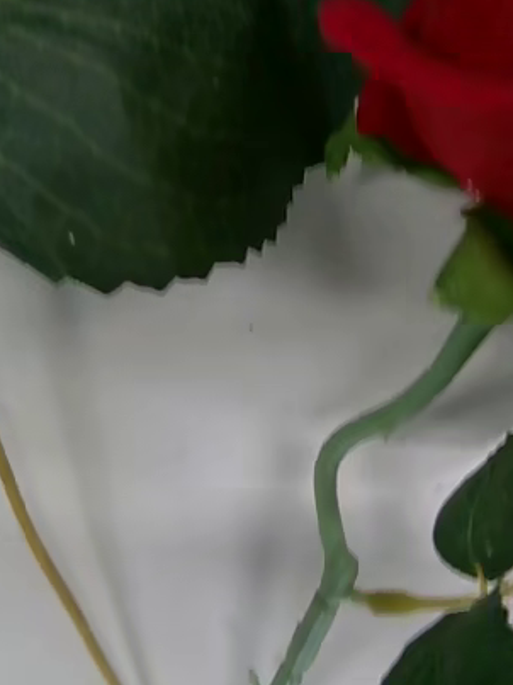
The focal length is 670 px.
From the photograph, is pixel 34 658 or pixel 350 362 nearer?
pixel 350 362

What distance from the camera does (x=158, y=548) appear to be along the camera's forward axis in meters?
0.171

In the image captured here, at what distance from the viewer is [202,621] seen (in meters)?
0.179

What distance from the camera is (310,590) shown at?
0.543 ft

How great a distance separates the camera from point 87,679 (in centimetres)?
20.1

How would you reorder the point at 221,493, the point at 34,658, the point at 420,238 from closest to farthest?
the point at 420,238
the point at 221,493
the point at 34,658

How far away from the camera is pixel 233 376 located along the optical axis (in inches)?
5.67

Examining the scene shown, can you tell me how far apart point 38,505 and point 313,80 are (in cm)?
12.7

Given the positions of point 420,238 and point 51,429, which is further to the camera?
point 51,429

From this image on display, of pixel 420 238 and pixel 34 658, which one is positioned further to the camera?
pixel 34 658

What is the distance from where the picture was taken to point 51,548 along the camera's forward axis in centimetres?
18.1

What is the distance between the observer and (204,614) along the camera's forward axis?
0.583 feet

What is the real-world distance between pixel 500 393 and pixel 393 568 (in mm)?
50

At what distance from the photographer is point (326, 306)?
0.132 meters

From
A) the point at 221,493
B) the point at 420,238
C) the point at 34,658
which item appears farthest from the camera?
the point at 34,658

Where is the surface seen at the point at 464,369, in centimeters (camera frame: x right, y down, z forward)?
(3.9, 0.5, 13.2)

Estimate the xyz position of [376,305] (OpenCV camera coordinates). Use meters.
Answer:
(0.023, -0.007, 0.130)

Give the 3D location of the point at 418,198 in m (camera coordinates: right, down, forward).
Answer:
(0.029, -0.026, 0.119)

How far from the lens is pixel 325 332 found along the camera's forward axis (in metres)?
0.135

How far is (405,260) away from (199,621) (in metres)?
0.110

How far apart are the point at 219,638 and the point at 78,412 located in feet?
0.233

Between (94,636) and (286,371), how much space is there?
105mm

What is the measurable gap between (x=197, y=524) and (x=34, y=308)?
0.211 ft
